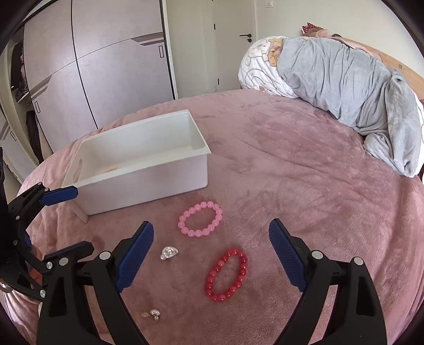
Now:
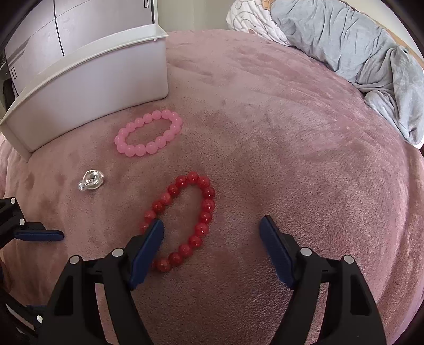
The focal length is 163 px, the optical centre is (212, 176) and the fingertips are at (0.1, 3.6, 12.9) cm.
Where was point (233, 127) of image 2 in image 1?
[255, 217]
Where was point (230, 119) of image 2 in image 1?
[253, 209]
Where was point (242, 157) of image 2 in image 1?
[262, 237]
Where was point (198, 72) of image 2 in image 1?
[225, 156]
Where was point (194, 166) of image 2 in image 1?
[234, 244]
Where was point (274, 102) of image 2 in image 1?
[283, 185]
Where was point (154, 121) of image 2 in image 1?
[202, 210]
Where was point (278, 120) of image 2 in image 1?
[285, 205]
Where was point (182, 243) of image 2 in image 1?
[231, 286]
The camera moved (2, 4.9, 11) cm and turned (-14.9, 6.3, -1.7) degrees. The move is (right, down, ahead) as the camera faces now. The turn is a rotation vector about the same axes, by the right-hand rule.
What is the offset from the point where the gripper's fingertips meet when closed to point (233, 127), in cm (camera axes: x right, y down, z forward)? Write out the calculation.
In image 1: (255, 217)
Lens distortion: too large to triangulate
Estimated depth ≈ 16.7 cm
Right of the camera ≈ 2.2 cm
Down from the camera ≈ -5.2 cm
Offset = (right, down, depth) - fingertips = (2.2, -5.2, 16.7) - (0.1, 3.6, 12.9) = (2.1, -8.8, 3.8) cm
Between the fingers? no
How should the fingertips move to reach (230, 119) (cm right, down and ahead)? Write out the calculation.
In image 1: (253, 209)
Lens distortion: too large to triangulate
Estimated depth ≈ 17.6 cm
Right of the camera ≈ 2.1 cm
Down from the camera ≈ -6.4 cm
Offset = (right, down, depth) - fingertips = (2.1, -6.4, 17.6) - (0.1, 3.6, 12.9) = (2.0, -10.0, 4.7) cm
Between the fingers? no
